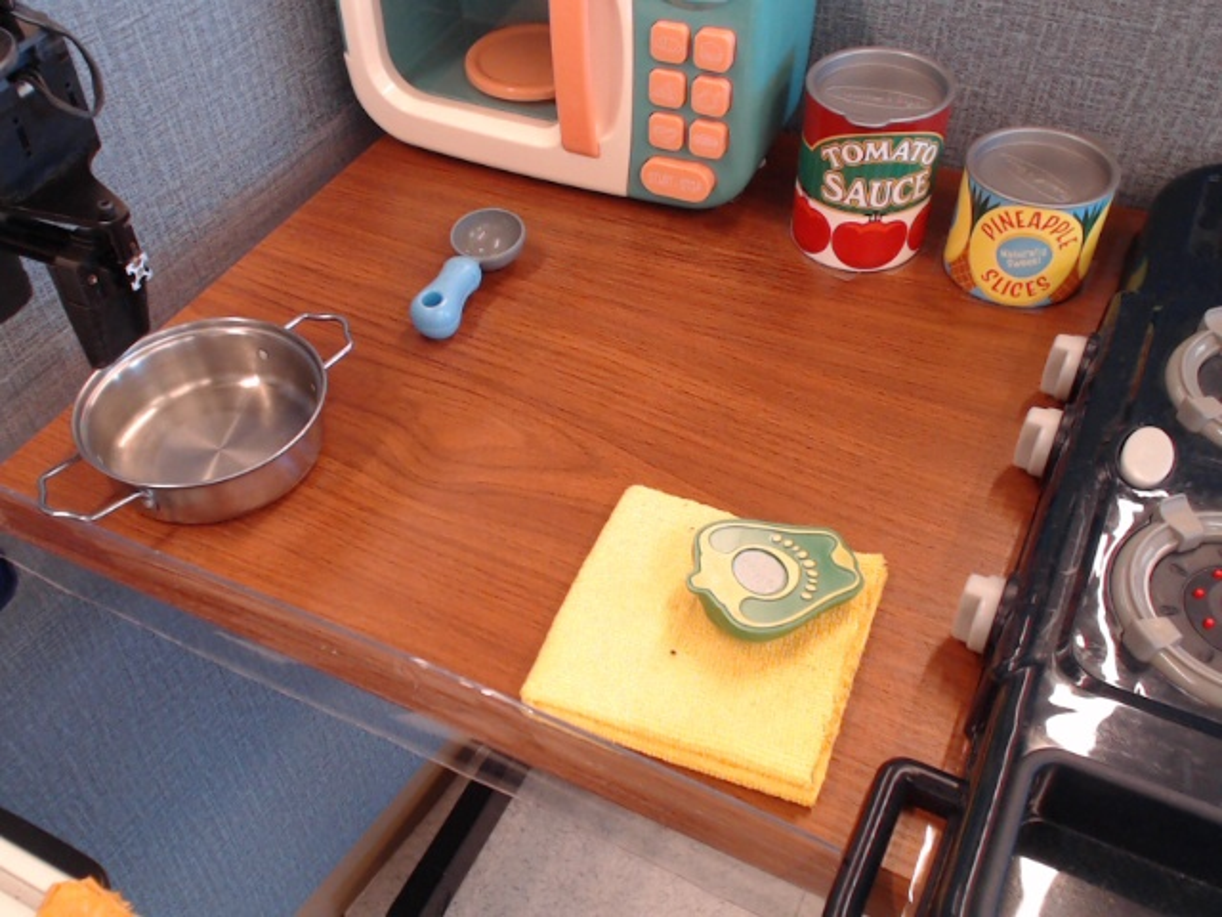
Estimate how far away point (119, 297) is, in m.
0.423
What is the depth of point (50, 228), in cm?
41.0
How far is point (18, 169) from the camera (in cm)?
38.6
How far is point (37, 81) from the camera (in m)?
0.383
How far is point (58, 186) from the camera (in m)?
0.396
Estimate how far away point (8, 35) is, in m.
0.381
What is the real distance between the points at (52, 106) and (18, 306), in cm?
9.6
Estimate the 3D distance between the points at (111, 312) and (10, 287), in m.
0.057
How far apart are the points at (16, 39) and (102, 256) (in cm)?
7.3
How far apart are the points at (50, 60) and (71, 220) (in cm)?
5.4
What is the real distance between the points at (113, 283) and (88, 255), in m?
0.014
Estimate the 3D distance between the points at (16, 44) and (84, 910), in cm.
27.2
